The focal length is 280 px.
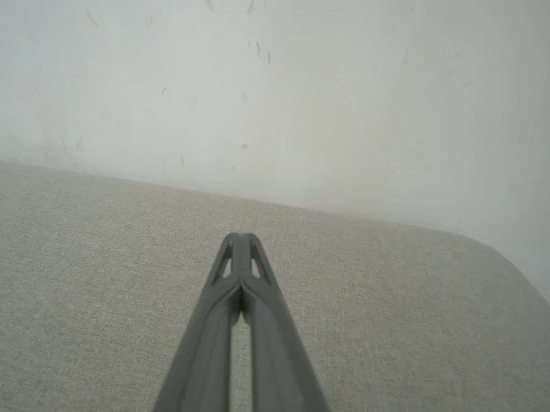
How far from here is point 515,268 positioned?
0.428 metres

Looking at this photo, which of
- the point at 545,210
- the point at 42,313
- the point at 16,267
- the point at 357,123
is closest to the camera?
the point at 42,313

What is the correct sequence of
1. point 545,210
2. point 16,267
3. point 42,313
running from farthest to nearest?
point 545,210
point 16,267
point 42,313

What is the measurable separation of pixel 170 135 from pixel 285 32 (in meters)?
0.264

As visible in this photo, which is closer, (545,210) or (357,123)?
(357,123)

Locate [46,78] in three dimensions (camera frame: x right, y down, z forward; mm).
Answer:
(-426, -240, 470)

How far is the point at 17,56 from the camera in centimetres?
45.0

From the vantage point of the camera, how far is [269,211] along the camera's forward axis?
1.365ft

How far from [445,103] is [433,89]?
0.030 metres

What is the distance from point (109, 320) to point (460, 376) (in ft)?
0.985

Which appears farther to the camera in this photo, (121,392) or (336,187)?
(336,187)

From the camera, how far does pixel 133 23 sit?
1.360 ft

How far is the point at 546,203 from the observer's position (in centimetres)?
52.2

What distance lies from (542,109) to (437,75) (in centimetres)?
16.4

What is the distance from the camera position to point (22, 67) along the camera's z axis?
0.461 meters

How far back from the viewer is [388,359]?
9.78 inches

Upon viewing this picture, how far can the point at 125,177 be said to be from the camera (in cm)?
57.5

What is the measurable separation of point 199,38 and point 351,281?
0.409 metres

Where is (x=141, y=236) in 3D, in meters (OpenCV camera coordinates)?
(-0.157, 0.036, 0.315)

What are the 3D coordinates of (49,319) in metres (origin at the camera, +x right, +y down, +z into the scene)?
(-0.187, 0.095, 0.211)

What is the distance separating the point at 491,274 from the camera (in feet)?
1.296

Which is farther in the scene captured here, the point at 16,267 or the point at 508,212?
the point at 508,212

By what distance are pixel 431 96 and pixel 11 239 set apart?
1.913 ft
